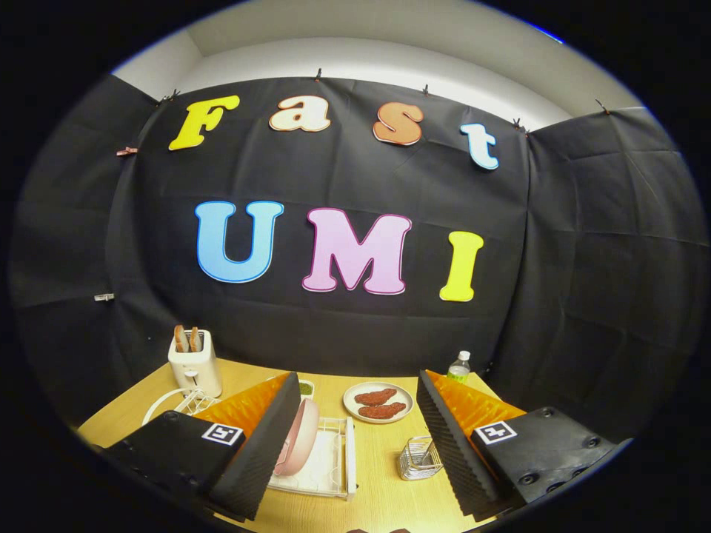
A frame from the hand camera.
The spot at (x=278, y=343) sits 76.0 cm from the camera.
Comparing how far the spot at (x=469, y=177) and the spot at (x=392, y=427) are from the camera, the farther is the spot at (x=469, y=177).
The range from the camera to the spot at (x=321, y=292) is 77.9 cm.
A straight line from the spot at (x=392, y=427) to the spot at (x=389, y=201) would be 78.6 cm long.
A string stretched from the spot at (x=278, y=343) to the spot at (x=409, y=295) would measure 49.9 cm.
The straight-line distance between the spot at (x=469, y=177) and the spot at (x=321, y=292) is 77.7 cm.
